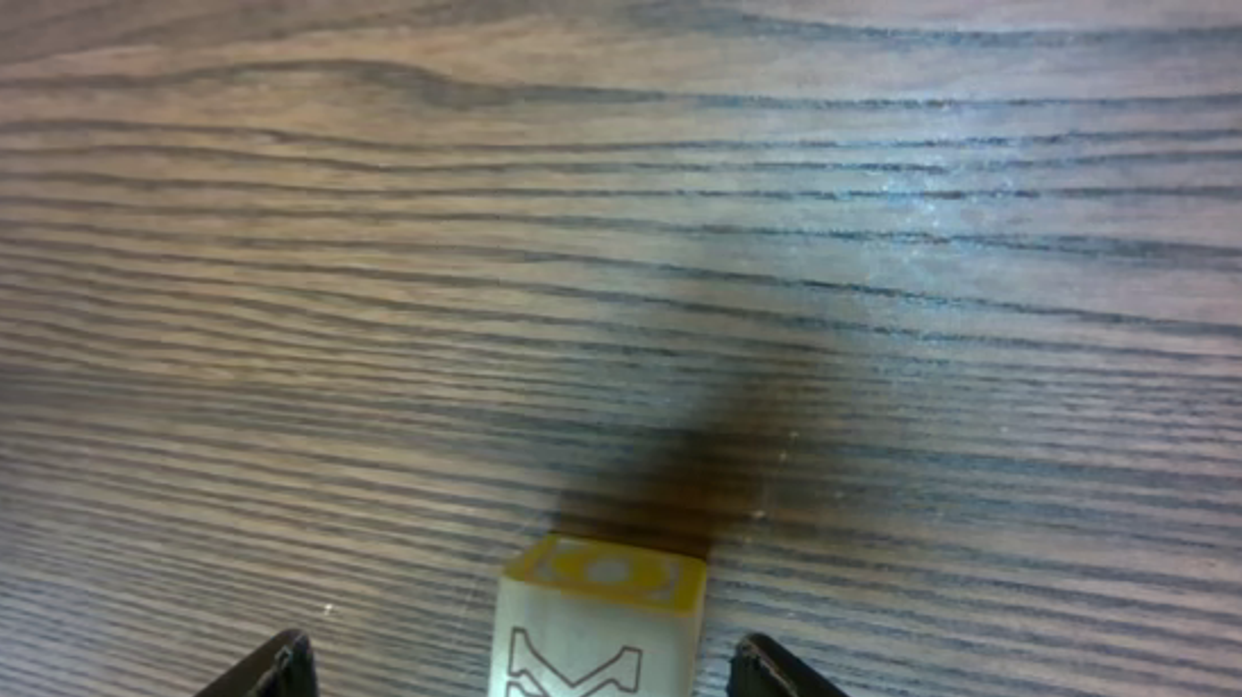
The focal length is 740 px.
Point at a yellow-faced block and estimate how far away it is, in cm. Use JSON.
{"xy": [598, 611], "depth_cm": 10.8}
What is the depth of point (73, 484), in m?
0.176
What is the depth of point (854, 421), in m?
0.122
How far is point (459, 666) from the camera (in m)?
0.148
